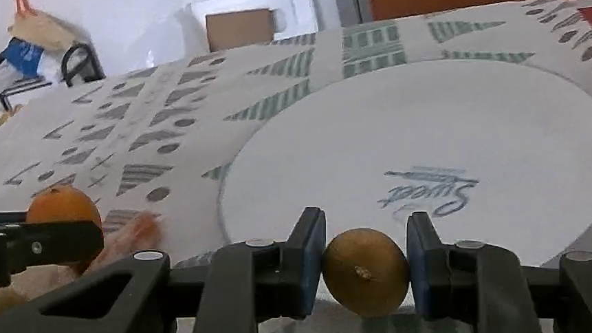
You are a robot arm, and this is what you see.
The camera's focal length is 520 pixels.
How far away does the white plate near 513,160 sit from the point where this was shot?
Approximately 10.9in.
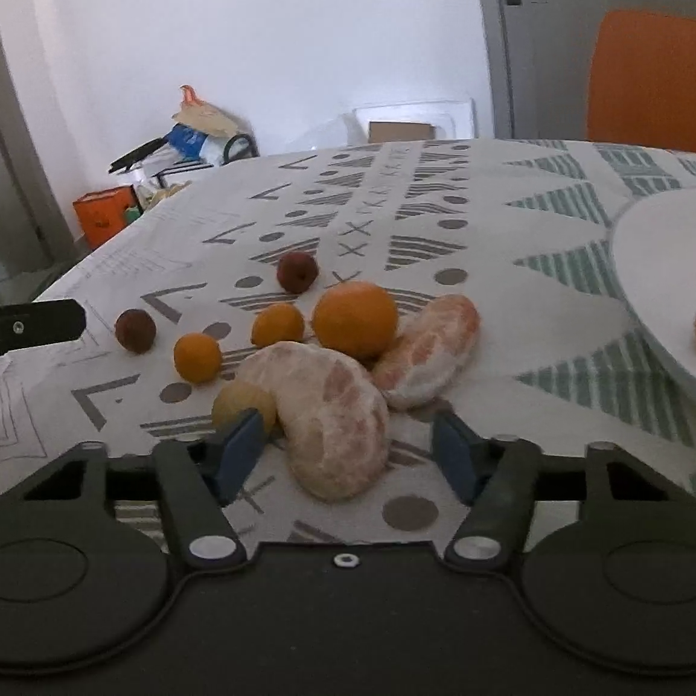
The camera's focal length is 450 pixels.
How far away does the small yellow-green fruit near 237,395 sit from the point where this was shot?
Approximately 5.8in.
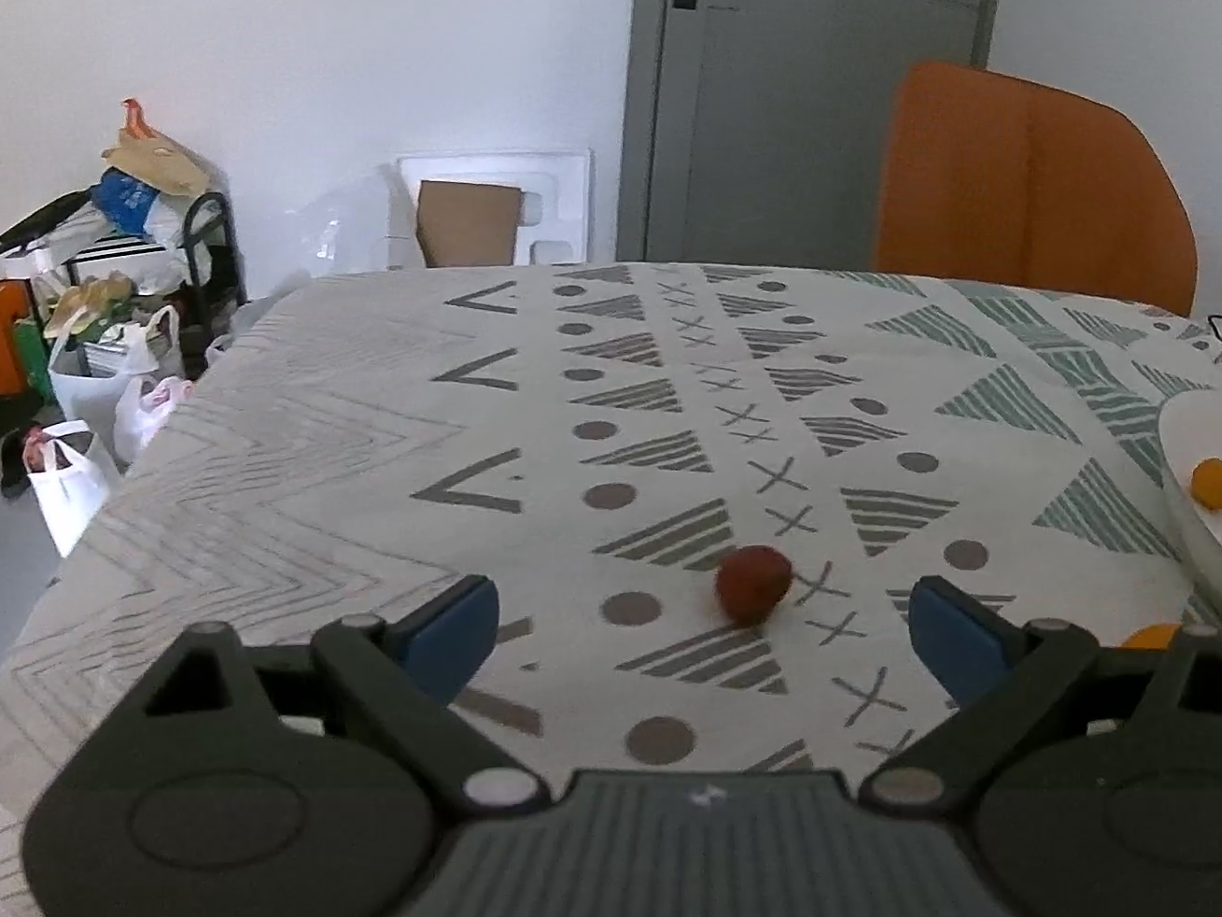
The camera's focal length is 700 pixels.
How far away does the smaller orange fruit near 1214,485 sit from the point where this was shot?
Approximately 10.5in.
